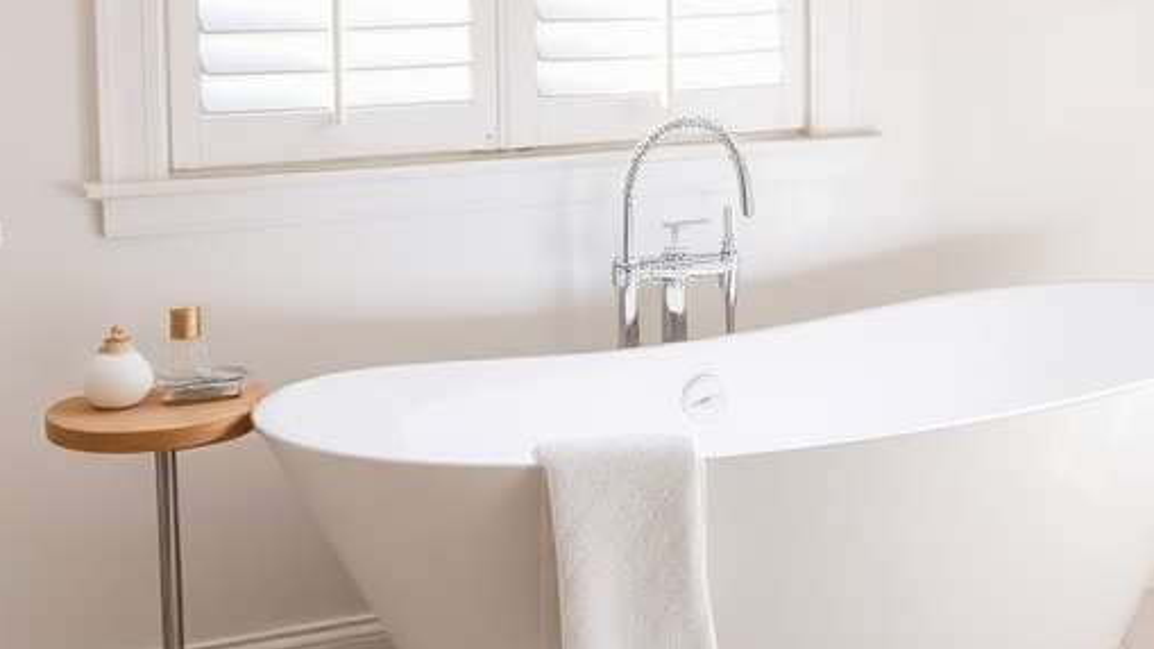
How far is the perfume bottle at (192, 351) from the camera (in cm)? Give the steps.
Endpoints: (191, 303), (191, 404)
Real span ≈ 14.5 cm
Span in pixels = 404 − 303 = 101 px
Focal length ≈ 2190 px
Distance = focal length × real span / span in pixels = 2190 × 14.5 / 101 = 314.4 cm
